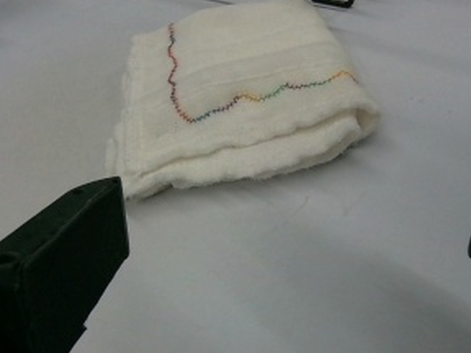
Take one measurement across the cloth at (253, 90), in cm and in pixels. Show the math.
Actual size: about 13.1 cm
Edge pixels: (122, 113), (354, 73)
Apparent size = sqrt((354 - 122)^2 + (113 - 73)^2) = 235 px
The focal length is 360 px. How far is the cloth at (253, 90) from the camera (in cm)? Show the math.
Distance = focal length * actual size / apparent size = 360 * 13.1 / 235 = 20.1 cm
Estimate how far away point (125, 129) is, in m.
0.196
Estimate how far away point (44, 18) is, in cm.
37.1
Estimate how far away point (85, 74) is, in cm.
27.7
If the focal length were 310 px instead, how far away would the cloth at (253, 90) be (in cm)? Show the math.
Distance = focal length * actual size / apparent size = 310 * 13.1 / 235 = 17.3 cm
